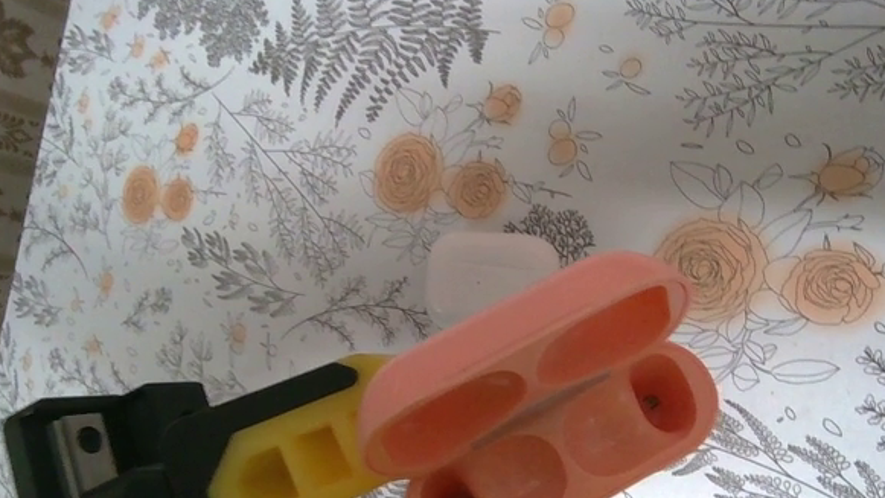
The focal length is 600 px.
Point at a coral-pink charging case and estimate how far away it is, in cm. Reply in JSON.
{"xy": [532, 410], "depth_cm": 10.2}
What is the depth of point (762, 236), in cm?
21.6
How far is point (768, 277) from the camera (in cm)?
21.4
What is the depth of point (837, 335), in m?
0.203
